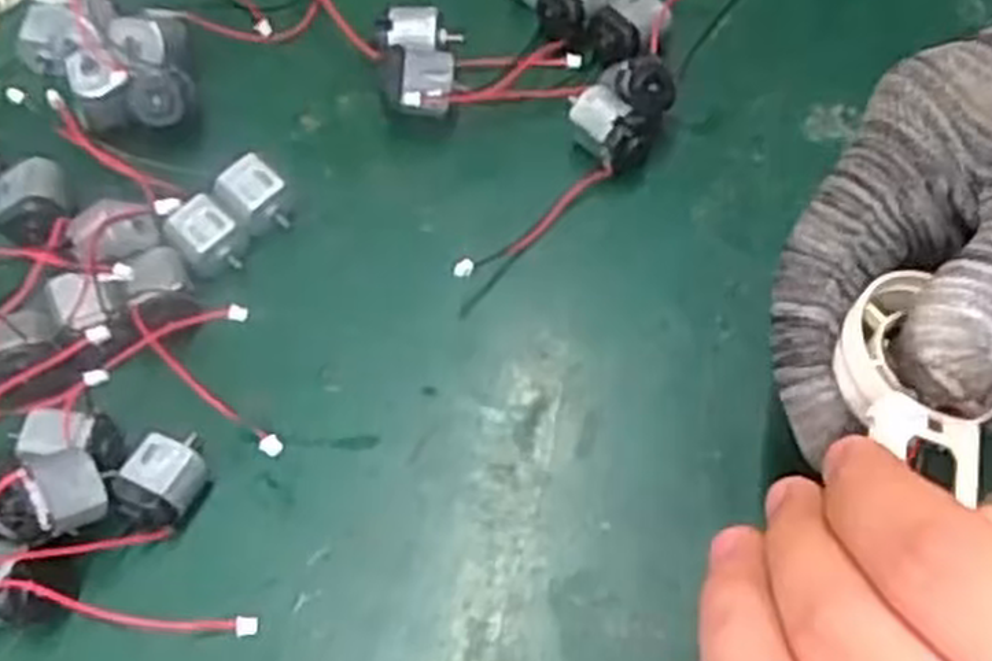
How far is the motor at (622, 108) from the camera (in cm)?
33.9
